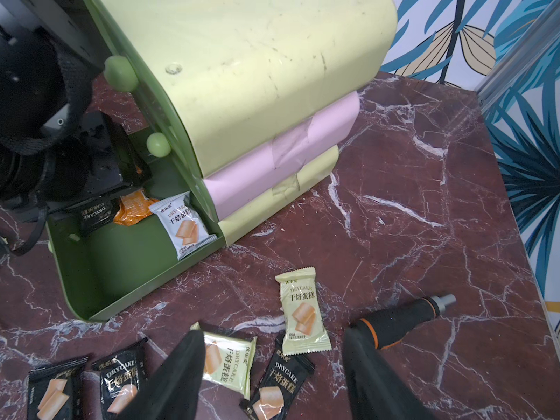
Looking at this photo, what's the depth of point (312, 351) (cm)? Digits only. 26.8
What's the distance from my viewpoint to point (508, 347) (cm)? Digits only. 31.2
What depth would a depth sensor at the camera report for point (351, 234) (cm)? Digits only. 35.5
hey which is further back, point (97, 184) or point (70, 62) point (97, 184)
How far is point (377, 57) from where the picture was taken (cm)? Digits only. 20.5
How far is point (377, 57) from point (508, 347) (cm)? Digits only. 36.8
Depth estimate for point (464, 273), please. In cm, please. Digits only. 34.8
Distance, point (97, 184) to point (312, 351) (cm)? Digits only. 26.7
